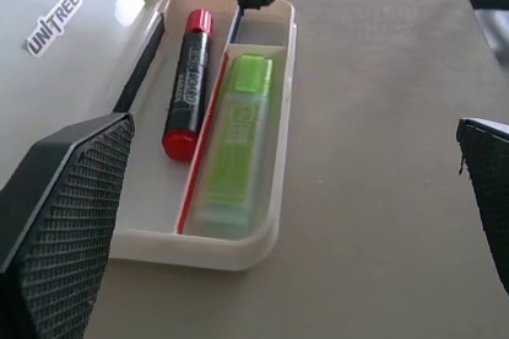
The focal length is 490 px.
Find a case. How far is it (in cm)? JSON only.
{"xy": [50, 33], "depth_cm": 23.9}
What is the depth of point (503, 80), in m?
0.283
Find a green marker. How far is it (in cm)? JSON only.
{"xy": [225, 202], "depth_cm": 20.0}
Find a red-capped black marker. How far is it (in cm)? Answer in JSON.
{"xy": [187, 106], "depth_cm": 23.7}
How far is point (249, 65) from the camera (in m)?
0.269
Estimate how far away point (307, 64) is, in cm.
28.6
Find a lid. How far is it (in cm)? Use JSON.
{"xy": [21, 48], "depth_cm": 22.1}
